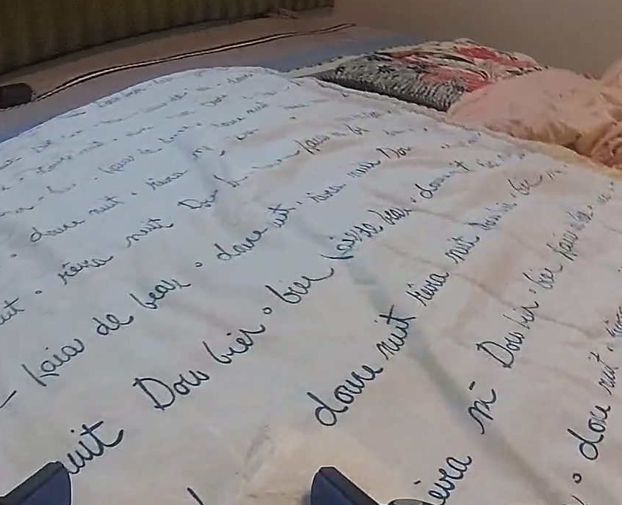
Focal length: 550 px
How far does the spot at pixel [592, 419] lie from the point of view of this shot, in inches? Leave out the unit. 10.1
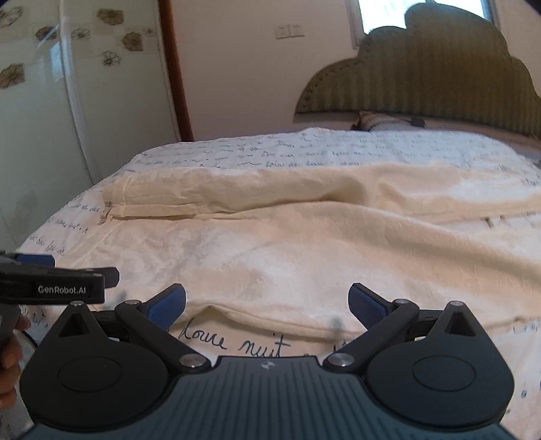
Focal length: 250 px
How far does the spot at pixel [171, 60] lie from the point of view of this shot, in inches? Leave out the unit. 51.9
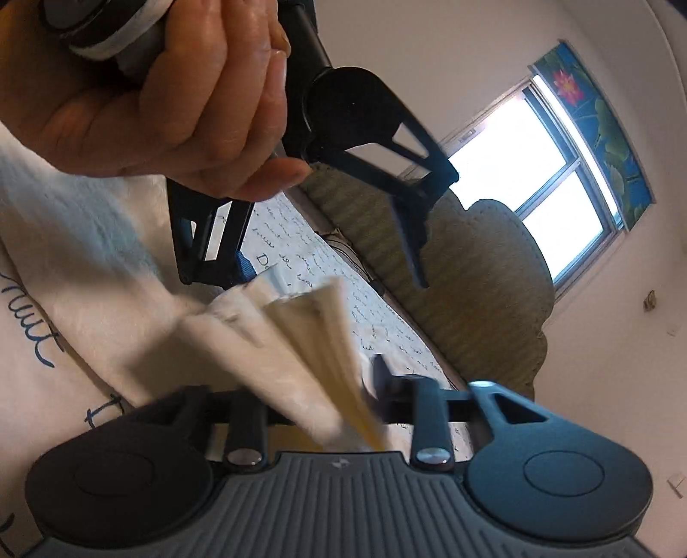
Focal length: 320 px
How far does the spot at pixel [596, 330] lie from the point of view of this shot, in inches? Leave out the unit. 63.7
